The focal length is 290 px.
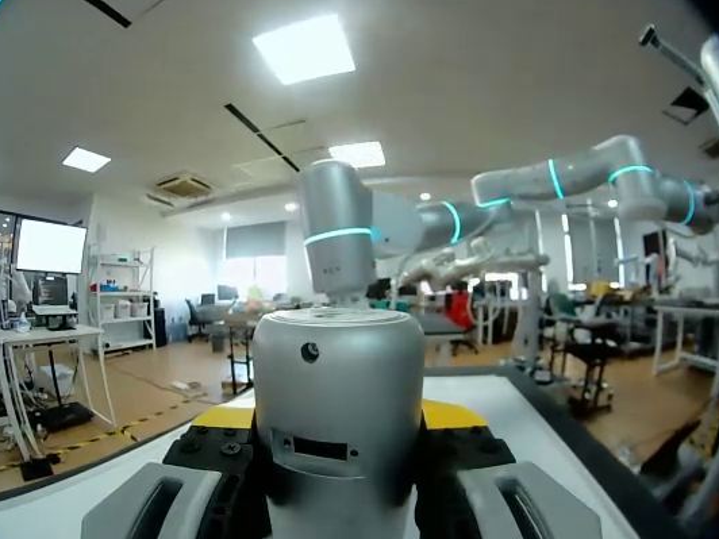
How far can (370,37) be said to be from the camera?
1476mm

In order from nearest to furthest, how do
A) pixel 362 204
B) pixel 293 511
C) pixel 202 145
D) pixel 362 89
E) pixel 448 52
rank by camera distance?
pixel 293 511
pixel 362 204
pixel 448 52
pixel 362 89
pixel 202 145

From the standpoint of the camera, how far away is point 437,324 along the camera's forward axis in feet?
6.160

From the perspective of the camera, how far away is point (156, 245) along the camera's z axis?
14.193ft

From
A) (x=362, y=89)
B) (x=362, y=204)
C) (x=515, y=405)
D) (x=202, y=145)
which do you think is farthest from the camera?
(x=202, y=145)

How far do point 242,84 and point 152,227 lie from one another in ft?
12.513

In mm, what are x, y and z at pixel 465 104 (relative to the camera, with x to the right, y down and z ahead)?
(1007, -1543, 2230)

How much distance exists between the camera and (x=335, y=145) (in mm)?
3084

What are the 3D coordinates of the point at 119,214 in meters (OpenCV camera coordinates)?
(-4.063, -0.998, 3.550)

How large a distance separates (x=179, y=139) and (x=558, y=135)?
13.906 ft

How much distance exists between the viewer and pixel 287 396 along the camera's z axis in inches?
2.73

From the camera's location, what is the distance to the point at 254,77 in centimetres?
178.5

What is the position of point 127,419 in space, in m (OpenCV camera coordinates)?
(-1.760, 1.142, 1.419)

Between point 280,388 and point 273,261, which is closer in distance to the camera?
point 280,388

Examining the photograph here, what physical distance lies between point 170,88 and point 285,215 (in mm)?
3561

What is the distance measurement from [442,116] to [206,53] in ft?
7.190

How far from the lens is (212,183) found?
376.1 cm

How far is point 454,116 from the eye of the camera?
2460 mm

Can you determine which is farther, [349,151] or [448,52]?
[349,151]

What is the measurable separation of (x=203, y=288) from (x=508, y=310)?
231.44 inches

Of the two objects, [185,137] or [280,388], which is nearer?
[280,388]

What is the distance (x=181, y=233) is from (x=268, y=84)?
4175 mm

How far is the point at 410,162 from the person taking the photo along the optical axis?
3588 millimetres
